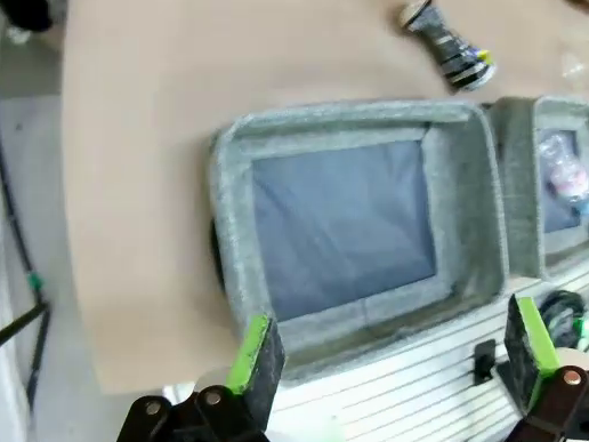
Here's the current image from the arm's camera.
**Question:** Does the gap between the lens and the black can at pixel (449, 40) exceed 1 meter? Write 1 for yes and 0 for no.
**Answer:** 0

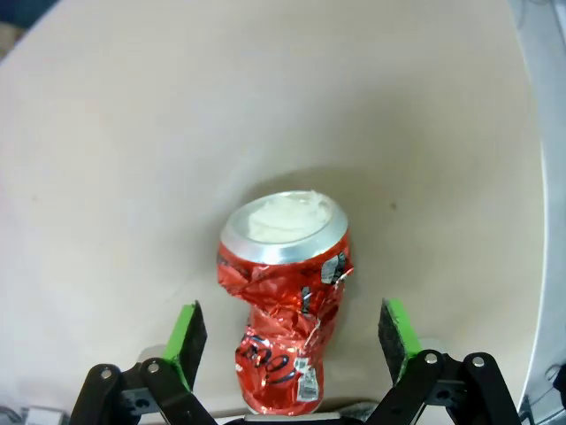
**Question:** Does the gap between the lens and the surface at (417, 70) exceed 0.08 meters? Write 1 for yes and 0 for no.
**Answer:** 1

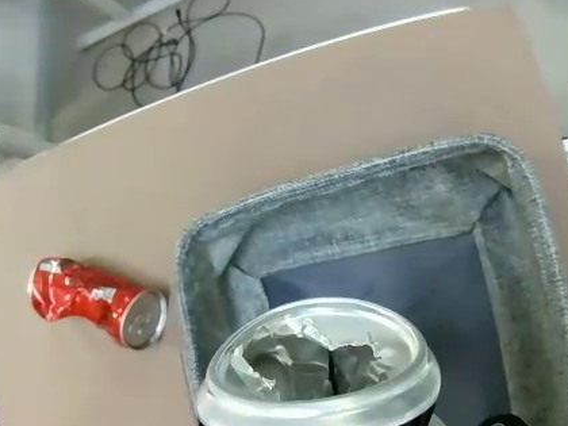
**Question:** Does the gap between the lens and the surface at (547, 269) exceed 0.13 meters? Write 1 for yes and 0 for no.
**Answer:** 1

